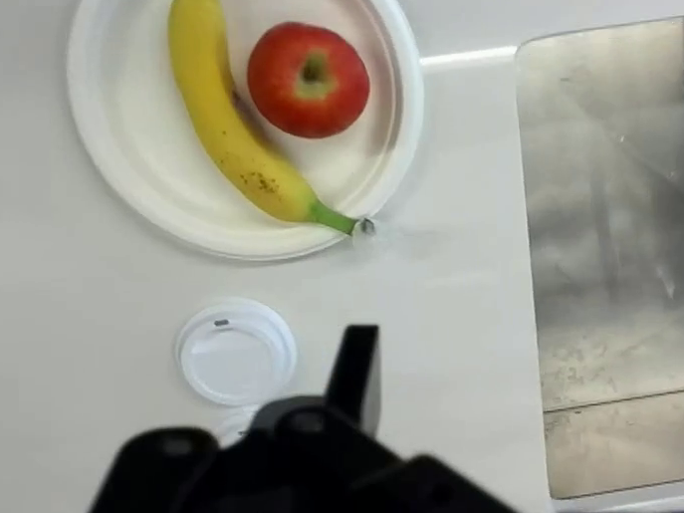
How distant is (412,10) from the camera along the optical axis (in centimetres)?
48.3

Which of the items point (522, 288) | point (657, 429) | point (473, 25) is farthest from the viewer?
point (657, 429)

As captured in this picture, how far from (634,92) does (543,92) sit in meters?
0.086

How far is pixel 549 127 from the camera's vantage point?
66.3 cm

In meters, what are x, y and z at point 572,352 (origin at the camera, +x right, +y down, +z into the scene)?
(0.248, 0.102, 0.756)

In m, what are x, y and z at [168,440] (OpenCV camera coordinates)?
(-0.025, 0.027, 0.110)

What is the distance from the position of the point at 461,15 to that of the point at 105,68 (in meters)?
0.234

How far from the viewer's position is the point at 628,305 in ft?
2.416

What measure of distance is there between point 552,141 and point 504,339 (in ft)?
0.694

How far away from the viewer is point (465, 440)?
0.603 meters

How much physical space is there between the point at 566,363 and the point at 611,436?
9.0 centimetres

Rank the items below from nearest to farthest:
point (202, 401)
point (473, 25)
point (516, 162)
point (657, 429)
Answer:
1. point (473, 25)
2. point (516, 162)
3. point (202, 401)
4. point (657, 429)

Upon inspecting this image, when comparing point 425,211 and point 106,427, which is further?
point 106,427

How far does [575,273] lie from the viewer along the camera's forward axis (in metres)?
0.724

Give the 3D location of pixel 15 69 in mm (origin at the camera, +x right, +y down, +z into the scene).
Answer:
(-209, -121, 512)

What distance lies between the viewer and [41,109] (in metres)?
0.521

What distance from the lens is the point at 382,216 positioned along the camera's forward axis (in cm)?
53.6

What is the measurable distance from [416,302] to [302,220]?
0.114 meters

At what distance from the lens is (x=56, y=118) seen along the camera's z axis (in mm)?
523

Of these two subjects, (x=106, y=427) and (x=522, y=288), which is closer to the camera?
(x=522, y=288)

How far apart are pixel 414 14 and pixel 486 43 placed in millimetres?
51

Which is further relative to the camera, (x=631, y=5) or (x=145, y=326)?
(x=145, y=326)

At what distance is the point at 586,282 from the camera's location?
0.727 m
